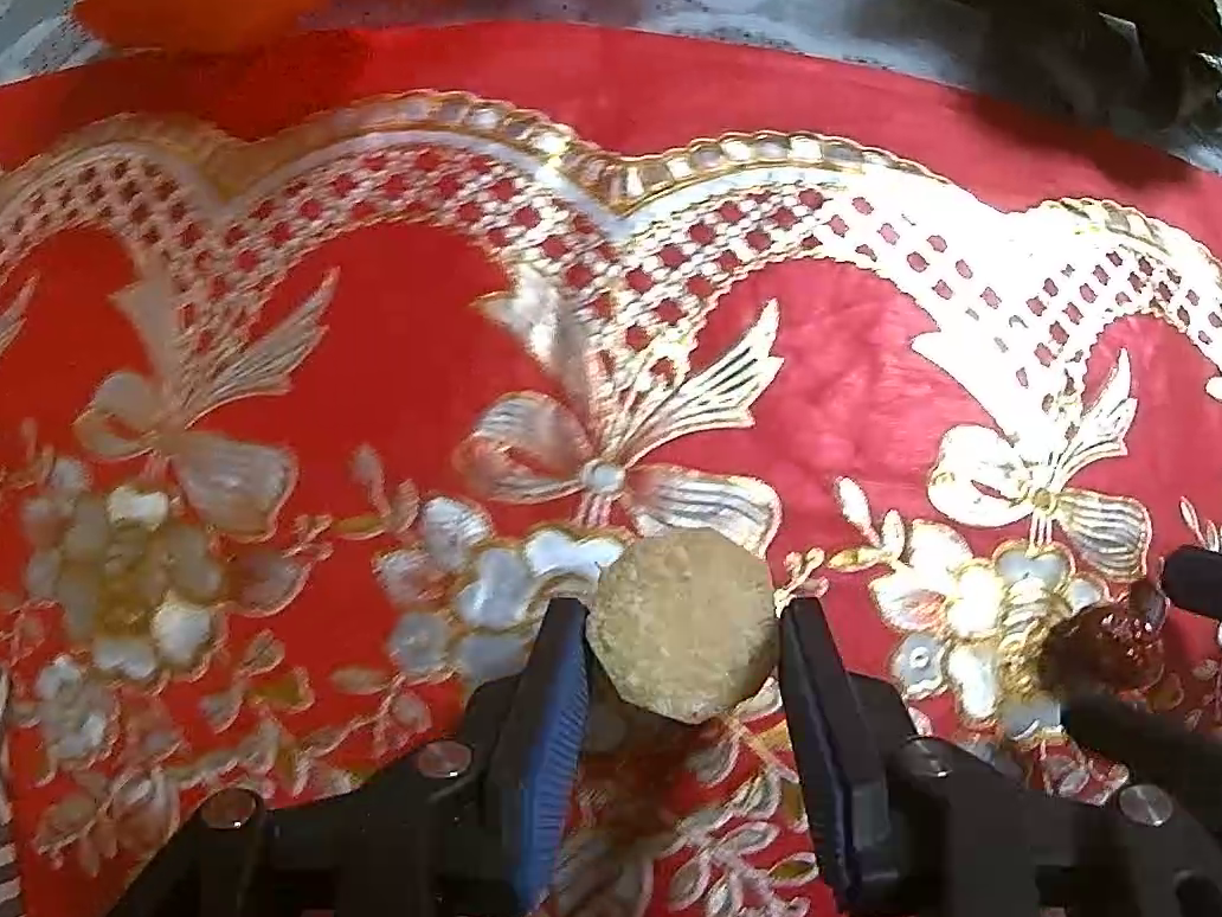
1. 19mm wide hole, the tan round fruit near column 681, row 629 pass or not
No
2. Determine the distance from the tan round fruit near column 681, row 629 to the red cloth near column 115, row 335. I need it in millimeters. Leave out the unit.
161
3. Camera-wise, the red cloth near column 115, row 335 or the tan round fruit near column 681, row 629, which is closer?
tan round fruit
